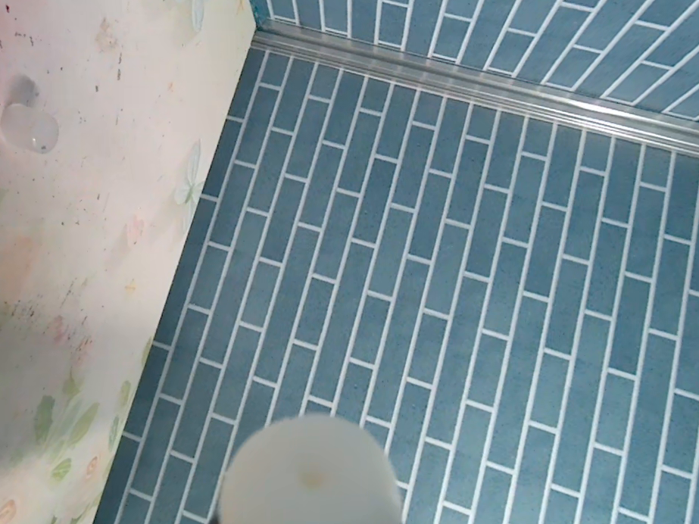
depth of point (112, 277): 50.0 cm
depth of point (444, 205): 75.0 cm
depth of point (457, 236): 74.2 cm
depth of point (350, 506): 6.2 cm
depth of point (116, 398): 59.0 cm
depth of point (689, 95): 69.1 cm
